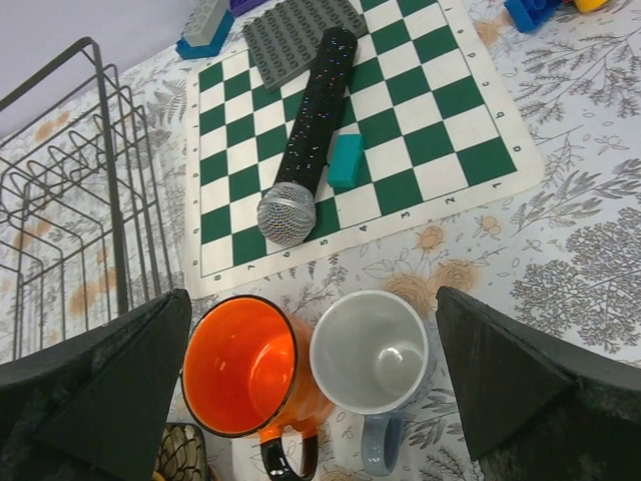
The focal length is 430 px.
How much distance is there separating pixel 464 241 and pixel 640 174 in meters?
0.126

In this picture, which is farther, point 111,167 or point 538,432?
point 111,167

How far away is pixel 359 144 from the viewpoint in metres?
0.397

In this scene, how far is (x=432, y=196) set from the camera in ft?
1.179

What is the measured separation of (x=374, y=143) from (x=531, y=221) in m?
0.156

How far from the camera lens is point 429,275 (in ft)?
1.097

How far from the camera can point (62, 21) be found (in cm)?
58.1

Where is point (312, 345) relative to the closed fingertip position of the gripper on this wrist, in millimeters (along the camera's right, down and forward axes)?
(-2, 41, 103)

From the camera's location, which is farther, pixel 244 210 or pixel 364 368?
pixel 244 210

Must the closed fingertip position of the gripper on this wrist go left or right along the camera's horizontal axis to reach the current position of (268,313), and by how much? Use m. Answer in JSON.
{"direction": "left", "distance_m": 0.033}

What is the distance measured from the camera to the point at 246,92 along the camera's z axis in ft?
1.680

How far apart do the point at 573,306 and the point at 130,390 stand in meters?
0.282

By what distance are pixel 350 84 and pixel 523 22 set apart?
0.543 ft

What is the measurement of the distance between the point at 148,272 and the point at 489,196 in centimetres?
34.3

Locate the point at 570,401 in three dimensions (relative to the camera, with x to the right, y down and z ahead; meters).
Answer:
(0.041, 0.027, 0.071)

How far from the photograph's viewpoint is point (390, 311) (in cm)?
26.6

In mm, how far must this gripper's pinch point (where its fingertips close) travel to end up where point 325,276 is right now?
223

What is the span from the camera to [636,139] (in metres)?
0.314

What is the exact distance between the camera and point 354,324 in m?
0.274

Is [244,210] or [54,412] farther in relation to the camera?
[244,210]

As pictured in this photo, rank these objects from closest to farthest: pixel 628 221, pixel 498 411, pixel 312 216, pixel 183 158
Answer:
pixel 498 411, pixel 628 221, pixel 312 216, pixel 183 158

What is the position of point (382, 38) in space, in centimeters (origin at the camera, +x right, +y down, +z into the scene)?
(6.5, -21.3, 45.8)

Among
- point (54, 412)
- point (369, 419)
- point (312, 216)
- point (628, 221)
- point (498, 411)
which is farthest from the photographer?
point (312, 216)

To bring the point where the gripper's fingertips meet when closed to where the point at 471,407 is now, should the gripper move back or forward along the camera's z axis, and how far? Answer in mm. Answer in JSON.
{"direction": "back", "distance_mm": 32}

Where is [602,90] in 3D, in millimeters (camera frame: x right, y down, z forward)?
(220, -117, 339)

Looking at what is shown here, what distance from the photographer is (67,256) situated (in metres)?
0.527

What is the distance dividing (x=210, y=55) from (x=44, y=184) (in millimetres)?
300
